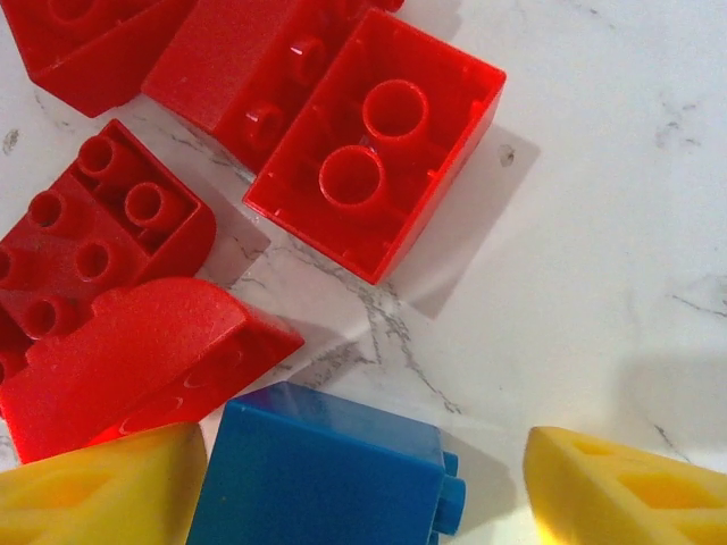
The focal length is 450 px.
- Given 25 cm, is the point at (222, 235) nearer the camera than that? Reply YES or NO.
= YES
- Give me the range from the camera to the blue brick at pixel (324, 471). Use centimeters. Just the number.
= 7.3
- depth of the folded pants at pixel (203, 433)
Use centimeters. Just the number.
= Folded pants not found
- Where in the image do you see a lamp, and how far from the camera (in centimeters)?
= Can't see any lamp
